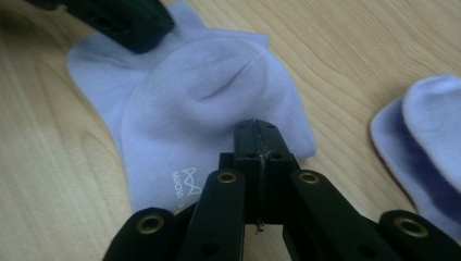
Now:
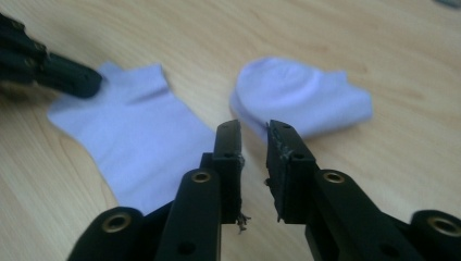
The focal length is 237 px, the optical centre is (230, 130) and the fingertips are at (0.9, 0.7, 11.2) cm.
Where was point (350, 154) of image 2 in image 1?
out of view
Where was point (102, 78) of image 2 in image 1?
[173, 28]
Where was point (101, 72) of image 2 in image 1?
[174, 17]
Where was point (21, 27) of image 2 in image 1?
out of view
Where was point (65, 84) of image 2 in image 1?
[115, 21]
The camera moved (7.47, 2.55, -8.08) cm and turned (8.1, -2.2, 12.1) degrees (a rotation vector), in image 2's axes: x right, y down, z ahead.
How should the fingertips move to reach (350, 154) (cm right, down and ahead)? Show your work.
In image 1: out of view, so can't triangulate
Depth by eye ≈ 17.8 cm
Right of the camera = (x - centre x) * depth / focal length = (350 - 230) * 17.8 / 237 = 9.0 cm
Down from the camera = (y - centre y) * depth / focal length = (154 - 130) * 17.8 / 237 = 1.8 cm
From the fingertips = (right, down, depth) - fingertips = (9.0, 1.8, 17.8) - (0.9, 0.7, 11.2) = (8.1, 1.1, 6.6) cm
Would the fingertips close on that exact spot? no
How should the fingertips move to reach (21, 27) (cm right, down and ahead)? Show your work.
In image 1: out of view, so can't triangulate
Depth by eye ≈ 17.9 cm
Right of the camera = (x - centre x) * depth / focal length = (21 - 230) * 17.9 / 237 = -15.8 cm
Down from the camera = (y - centre y) * depth / focal length = (27 - 130) * 17.9 / 237 = -7.8 cm
From the fingertips = (right, down, depth) - fingertips = (-15.8, -7.8, 17.9) - (0.9, 0.7, 11.2) = (-16.7, -8.5, 6.7) cm
Would the fingertips close on that exact spot? no
